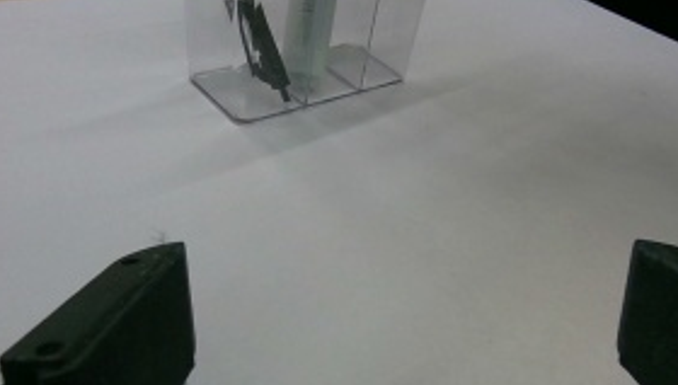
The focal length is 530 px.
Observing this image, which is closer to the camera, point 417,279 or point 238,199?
point 417,279

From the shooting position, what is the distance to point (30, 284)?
7.30 inches

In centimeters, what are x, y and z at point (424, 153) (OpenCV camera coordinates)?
(4.7, -2.1, 28.8)

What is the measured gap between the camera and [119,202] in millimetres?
224

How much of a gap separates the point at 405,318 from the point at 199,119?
0.155m

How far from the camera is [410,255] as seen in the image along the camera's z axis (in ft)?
0.736

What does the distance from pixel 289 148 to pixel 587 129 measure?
20.1 centimetres

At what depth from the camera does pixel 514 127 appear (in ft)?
1.076

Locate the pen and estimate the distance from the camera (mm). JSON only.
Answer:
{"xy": [257, 42], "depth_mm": 259}

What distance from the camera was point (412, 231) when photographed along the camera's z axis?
23.7cm

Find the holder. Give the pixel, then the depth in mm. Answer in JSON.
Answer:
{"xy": [386, 13], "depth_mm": 303}

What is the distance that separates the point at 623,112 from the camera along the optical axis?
36.9 cm

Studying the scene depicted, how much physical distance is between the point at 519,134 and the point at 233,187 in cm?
18.1

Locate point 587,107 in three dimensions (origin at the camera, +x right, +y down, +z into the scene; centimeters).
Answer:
(17.4, -5.9, 36.5)

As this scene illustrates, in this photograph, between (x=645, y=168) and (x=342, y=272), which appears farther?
(x=645, y=168)

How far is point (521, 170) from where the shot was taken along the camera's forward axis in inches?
11.41

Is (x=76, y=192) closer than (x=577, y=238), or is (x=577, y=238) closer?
(x=76, y=192)

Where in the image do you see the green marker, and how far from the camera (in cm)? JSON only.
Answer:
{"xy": [313, 1], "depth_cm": 26.5}

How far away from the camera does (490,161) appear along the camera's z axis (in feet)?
0.959

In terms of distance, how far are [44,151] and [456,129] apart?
21.5 centimetres
